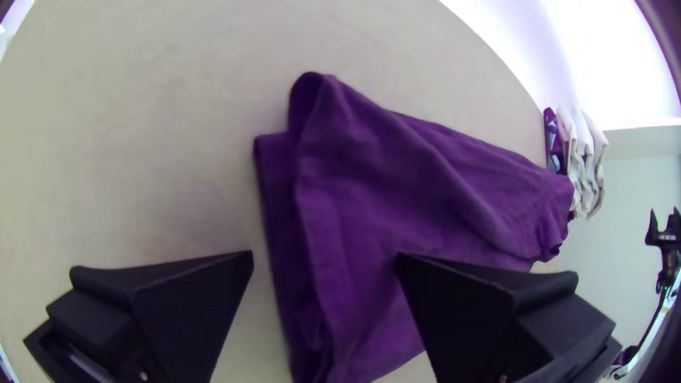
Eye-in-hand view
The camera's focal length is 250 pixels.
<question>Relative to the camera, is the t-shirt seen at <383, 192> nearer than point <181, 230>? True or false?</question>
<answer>False.</answer>
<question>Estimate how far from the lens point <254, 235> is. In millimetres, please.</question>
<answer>About 116 mm.</answer>
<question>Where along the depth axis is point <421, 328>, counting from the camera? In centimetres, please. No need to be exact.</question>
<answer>About 8 cm.</answer>
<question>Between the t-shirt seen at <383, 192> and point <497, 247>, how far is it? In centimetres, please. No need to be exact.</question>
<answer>About 17 cm.</answer>
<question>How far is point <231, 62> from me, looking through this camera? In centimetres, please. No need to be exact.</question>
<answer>About 11 cm.</answer>
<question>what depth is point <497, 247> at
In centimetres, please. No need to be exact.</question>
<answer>About 19 cm.</answer>
